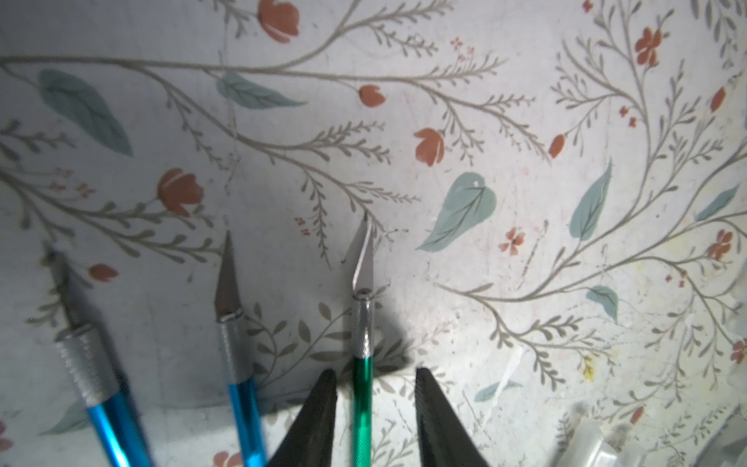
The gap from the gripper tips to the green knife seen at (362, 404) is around 1 cm.
